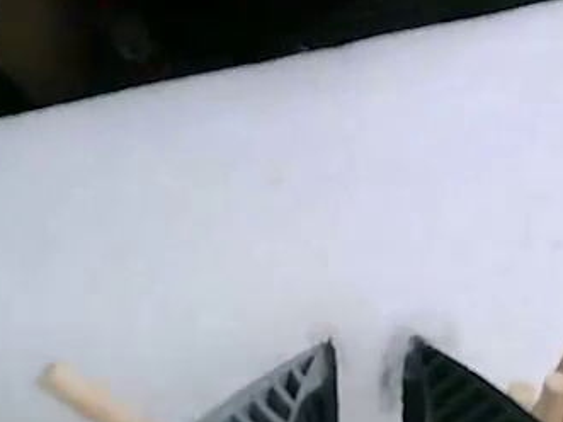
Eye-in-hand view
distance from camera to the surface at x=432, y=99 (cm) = 38
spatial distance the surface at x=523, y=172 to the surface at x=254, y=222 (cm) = 13
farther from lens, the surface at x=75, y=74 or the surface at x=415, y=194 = surface at x=75, y=74
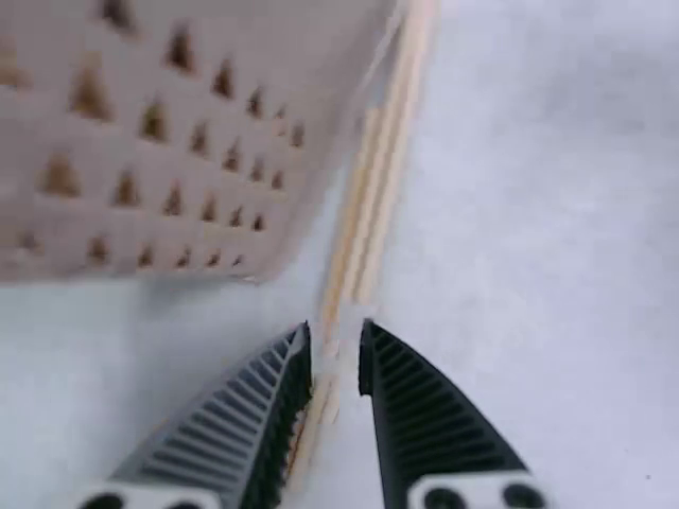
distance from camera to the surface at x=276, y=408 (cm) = 10
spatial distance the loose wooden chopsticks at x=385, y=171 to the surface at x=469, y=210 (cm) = 4
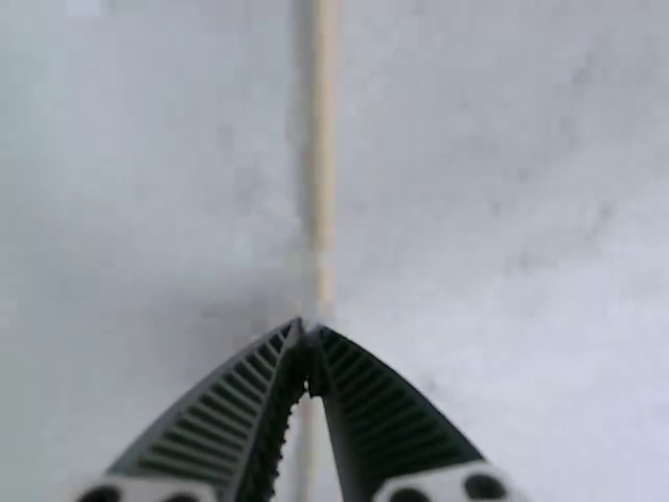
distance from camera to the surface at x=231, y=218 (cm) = 13
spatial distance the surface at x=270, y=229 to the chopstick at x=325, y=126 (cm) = 3
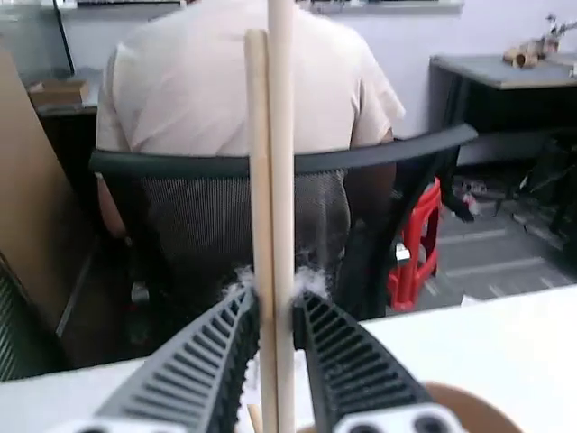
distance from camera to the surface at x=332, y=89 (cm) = 60
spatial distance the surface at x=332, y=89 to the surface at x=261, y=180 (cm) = 52
